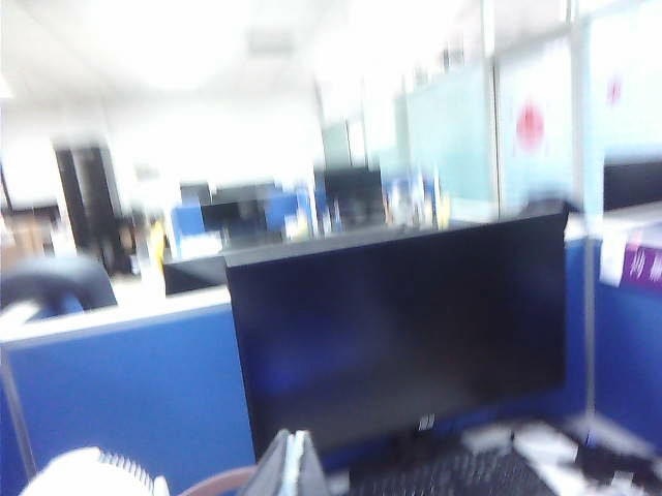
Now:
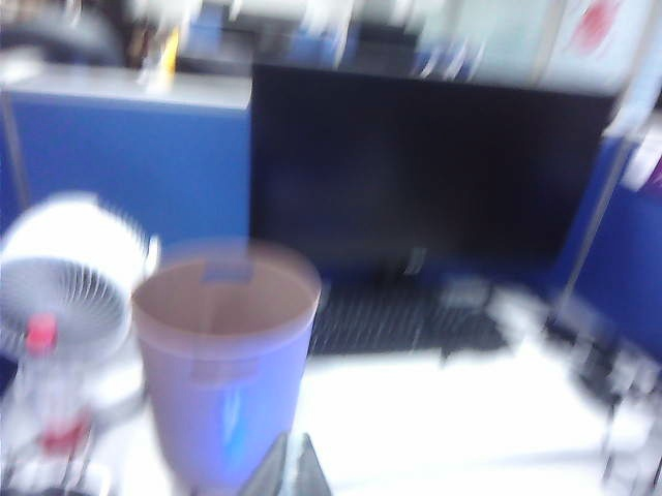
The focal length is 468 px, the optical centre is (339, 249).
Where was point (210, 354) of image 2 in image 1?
out of view
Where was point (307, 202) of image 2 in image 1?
[305, 387]
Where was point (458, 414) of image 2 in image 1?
out of view
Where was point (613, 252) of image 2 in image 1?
[620, 355]
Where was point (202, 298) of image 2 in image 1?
out of view
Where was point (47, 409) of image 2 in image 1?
out of view
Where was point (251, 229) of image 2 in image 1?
[254, 430]
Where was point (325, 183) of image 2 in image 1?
[318, 364]
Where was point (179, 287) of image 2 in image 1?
out of view
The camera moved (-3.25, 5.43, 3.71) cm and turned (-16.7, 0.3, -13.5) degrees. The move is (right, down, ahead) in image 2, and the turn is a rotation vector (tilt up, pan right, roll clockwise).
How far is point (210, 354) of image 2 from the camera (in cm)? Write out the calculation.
In image 1: out of view, so can't triangulate
Depth ≈ 43.0 cm
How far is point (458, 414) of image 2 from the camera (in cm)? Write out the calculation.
In image 1: out of view, so can't triangulate
Depth ≈ 73.3 cm
